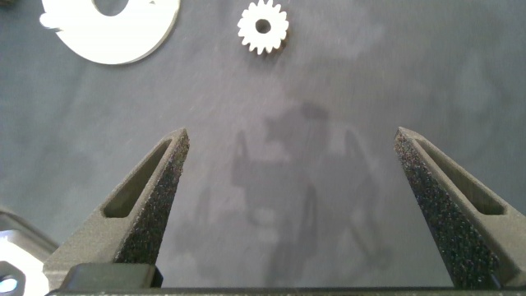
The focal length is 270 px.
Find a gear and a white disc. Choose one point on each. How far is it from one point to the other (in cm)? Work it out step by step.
Gear: at (264, 24), depth ≈ 24.1 cm
White disc: at (112, 40), depth ≈ 26.6 cm
Offset across the image ≈ 15.3 cm
Depth offset = 26.6 - 24.1 = 2.5 cm
Total distance = √(offset across the image² + depth offset²) = √(15.3² + 2.5²) = 15.5 cm
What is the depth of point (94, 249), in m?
0.068
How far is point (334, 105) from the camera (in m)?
0.254
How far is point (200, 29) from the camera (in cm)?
26.2
